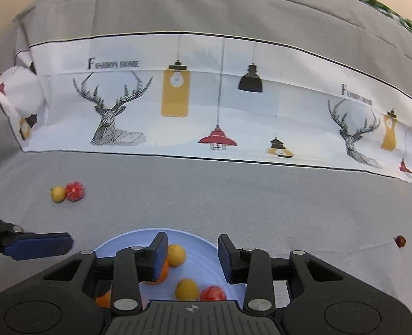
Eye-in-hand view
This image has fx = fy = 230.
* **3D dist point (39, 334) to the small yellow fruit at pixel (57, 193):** 332 mm
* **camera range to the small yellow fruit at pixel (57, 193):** 302 mm
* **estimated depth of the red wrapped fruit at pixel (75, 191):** 311 mm
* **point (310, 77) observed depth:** 474 mm
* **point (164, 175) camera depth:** 390 mm
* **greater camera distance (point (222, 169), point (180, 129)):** point (180, 129)
